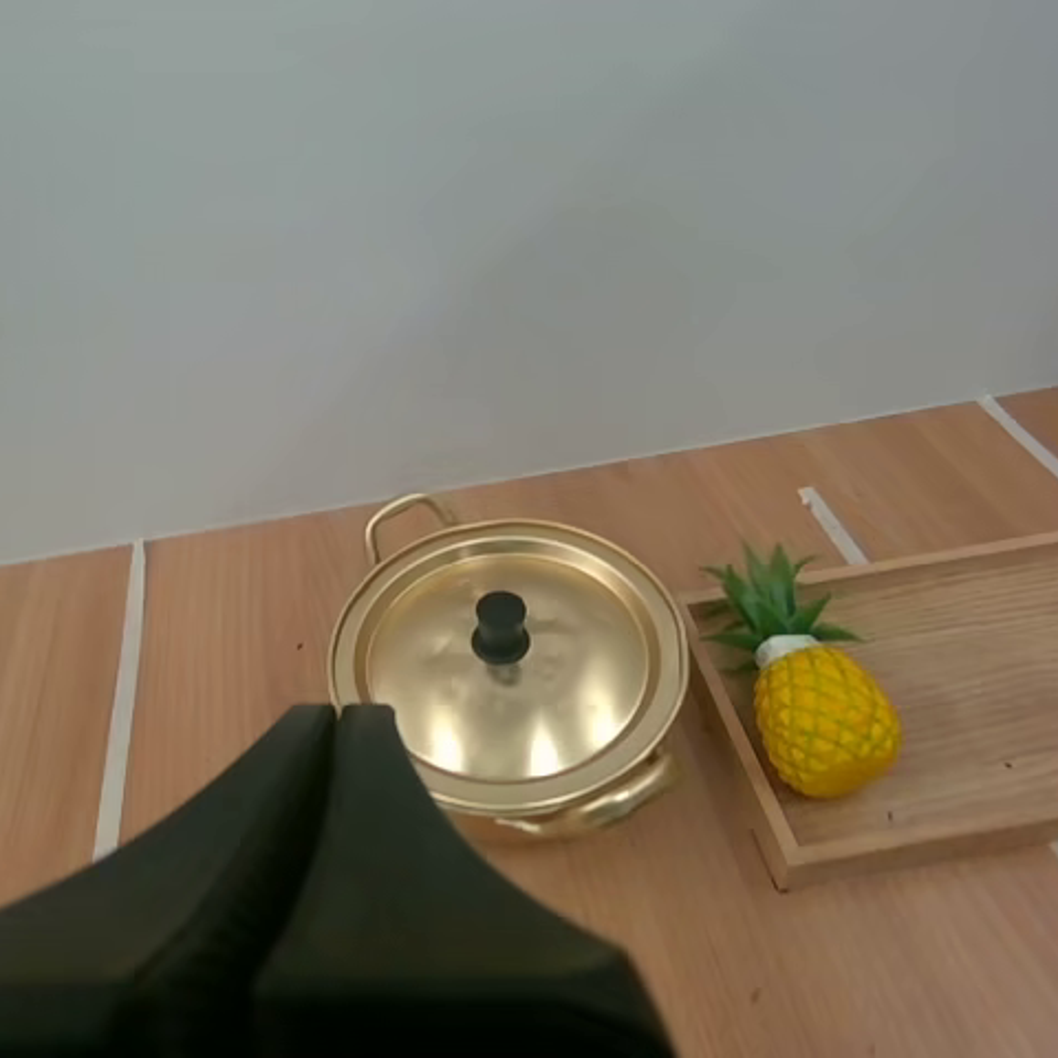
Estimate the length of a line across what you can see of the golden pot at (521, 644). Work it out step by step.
True span ≈ 16.4 cm
Opposite edges: (334, 638), (677, 711)
Apparent span = sqrt((677 - 334)^2 + (711 - 638)^2) = 351 px
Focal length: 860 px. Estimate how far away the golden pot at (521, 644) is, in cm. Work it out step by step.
Depth = focal length * true span / apparent span = 860 * 16.4 / 351 = 40.2 cm
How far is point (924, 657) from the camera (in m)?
0.456
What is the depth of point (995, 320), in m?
0.574
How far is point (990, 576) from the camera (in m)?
0.490
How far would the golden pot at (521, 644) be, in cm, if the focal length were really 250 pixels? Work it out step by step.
Depth = focal length * true span / apparent span = 250 * 16.4 / 351 = 11.7 cm
